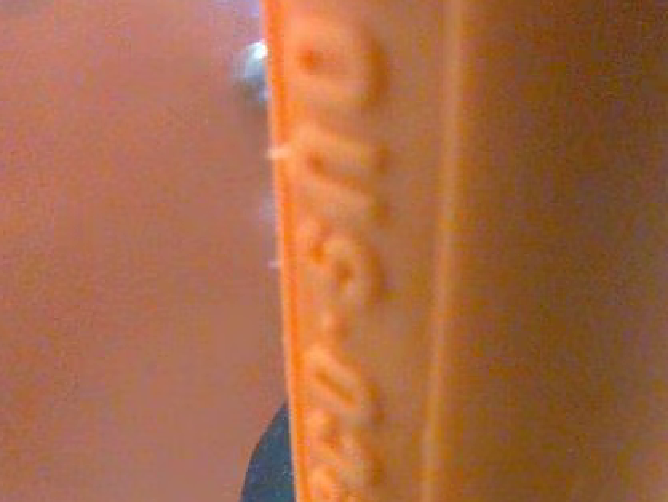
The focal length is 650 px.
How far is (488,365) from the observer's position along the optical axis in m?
0.053

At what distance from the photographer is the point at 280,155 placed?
0.061 m

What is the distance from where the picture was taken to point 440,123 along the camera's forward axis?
1.89 inches

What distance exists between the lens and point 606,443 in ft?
0.177

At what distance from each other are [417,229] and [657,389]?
0.024 meters

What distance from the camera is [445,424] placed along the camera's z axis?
57mm

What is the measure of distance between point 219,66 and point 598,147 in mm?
571

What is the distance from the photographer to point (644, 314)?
0.162ft

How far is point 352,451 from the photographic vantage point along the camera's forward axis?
6.4 cm

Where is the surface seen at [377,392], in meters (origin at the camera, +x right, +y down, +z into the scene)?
(0.004, 0.013, 0.060)

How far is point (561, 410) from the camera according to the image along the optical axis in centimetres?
5.3

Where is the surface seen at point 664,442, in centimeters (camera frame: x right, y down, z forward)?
(2.9, 1.7, 5.4)

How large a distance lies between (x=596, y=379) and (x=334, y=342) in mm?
24

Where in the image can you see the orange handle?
(520, 264)

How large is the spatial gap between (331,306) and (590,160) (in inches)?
1.04
